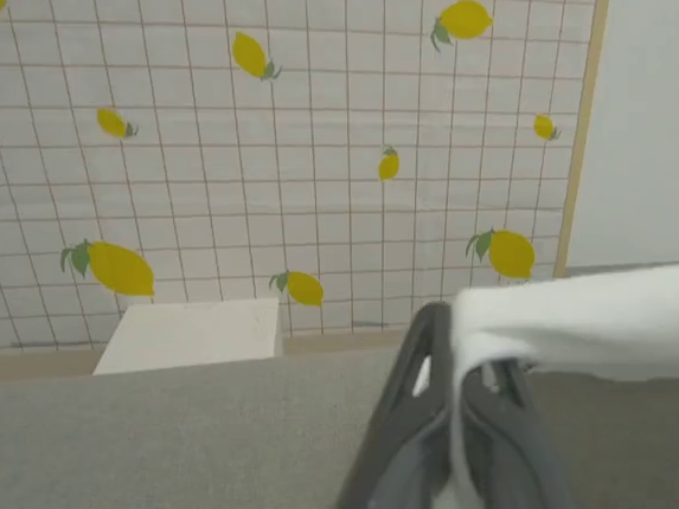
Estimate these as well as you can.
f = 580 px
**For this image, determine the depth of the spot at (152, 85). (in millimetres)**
800

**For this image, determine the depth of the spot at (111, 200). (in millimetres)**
865

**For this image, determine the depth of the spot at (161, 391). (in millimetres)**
395

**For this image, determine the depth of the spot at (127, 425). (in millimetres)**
363

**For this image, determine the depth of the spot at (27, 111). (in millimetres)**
808

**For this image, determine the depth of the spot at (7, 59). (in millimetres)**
779

